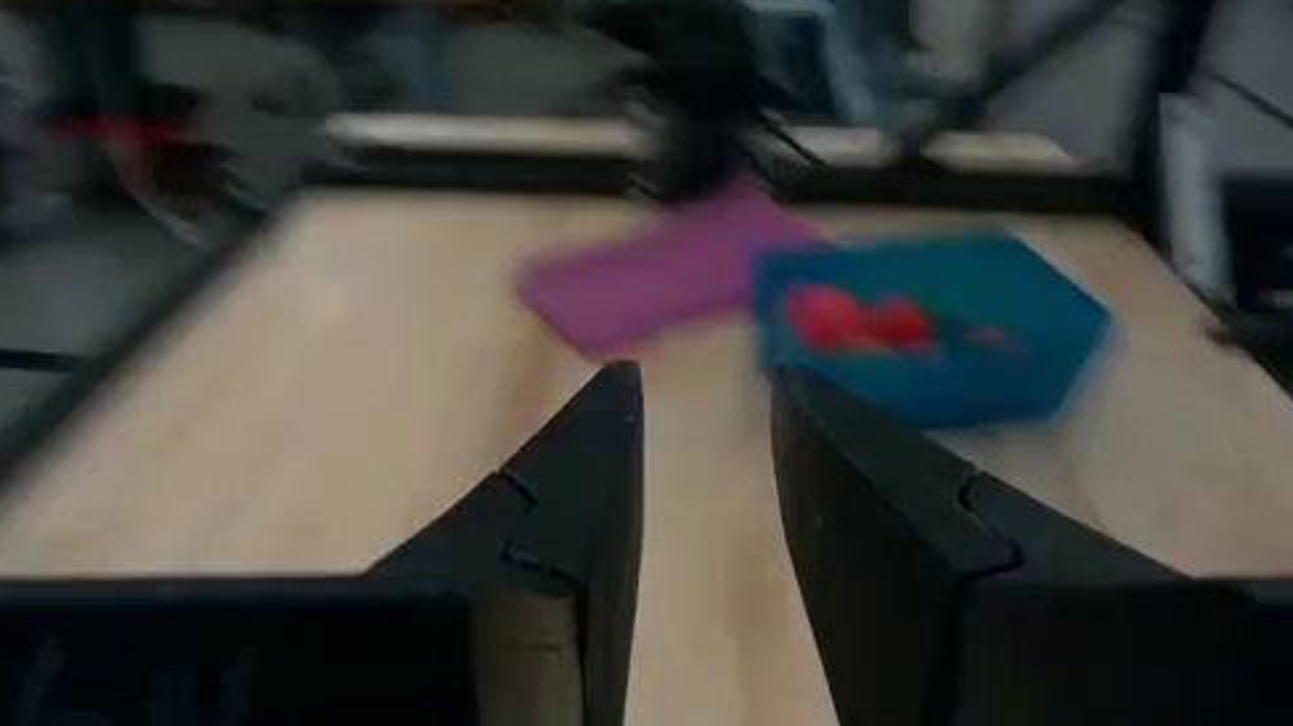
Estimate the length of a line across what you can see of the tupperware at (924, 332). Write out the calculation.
Physical size ≈ 19.2 cm
Edges: (760, 342), (1109, 322)
Size in the image = √((1109 − 760)² + (342 − 322)²) = 350 px
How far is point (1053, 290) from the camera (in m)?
0.517
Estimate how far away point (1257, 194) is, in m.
0.717
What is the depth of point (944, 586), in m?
0.061
